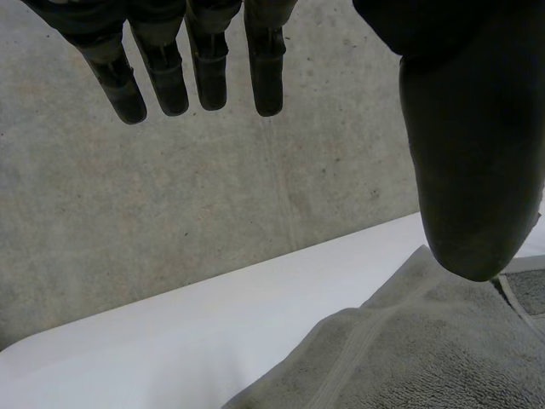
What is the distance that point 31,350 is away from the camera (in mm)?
537

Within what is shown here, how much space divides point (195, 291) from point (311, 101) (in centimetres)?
44.0

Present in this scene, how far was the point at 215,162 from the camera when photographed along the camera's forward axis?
2.127 ft

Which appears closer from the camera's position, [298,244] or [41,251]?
[41,251]

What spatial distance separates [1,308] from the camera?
582 millimetres

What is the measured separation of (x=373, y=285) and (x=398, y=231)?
21.9cm

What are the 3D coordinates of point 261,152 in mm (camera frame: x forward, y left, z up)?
(671, 25, 111)

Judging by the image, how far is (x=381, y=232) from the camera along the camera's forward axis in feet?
2.362

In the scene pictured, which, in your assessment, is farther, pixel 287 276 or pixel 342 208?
pixel 342 208

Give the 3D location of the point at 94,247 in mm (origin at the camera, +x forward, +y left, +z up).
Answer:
(610, 327, -74)

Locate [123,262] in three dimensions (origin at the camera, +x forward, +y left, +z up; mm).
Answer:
(627, 281, -103)

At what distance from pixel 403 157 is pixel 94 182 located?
645mm

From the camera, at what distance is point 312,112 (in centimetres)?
69.1

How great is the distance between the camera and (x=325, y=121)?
2.301 ft

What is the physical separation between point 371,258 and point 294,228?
0.175 meters

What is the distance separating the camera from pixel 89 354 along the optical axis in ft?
1.581

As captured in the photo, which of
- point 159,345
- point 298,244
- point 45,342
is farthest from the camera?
point 298,244

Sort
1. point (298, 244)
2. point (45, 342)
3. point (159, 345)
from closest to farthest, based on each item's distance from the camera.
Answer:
point (159, 345), point (45, 342), point (298, 244)

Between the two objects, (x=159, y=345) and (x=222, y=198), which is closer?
(x=159, y=345)

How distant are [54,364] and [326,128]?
0.623 meters

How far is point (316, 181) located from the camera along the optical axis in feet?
2.342

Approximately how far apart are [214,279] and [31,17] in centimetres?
53.9

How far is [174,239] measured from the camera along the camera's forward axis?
648mm
